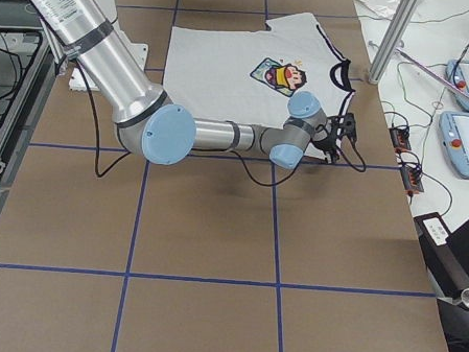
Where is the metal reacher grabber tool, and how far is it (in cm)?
(465, 95), 148.9 cm
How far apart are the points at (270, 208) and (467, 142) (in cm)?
80.5
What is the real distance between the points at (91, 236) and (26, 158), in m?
0.369
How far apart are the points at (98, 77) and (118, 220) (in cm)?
54.2
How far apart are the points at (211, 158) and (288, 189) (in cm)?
26.1
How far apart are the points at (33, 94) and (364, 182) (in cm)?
218.4
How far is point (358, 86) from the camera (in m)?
1.433
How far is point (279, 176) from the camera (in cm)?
120.5
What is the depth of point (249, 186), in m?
1.184
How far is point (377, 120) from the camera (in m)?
1.337
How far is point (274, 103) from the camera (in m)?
1.374
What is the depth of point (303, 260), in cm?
104.8
